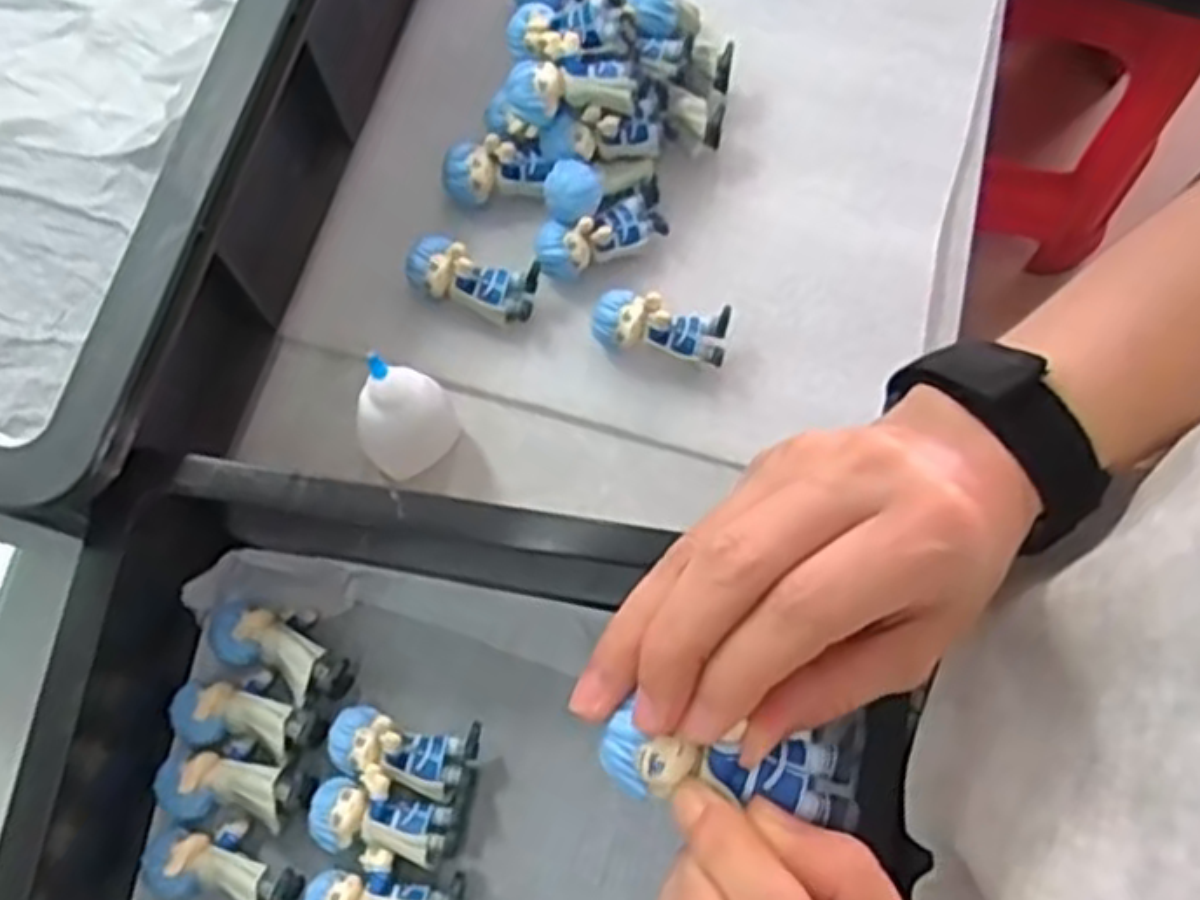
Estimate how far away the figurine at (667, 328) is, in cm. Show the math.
Opposite edges: (592, 314), (728, 338)
True size ≈ 6.5 cm
Size in pixels = √((728 − 592)² + (338 − 314)²) = 138 px
Focal length ≈ 1070 px
Distance = focal length × true size ÷ size in pixels = 1070 × 6.5 ÷ 138 = 50.4 cm
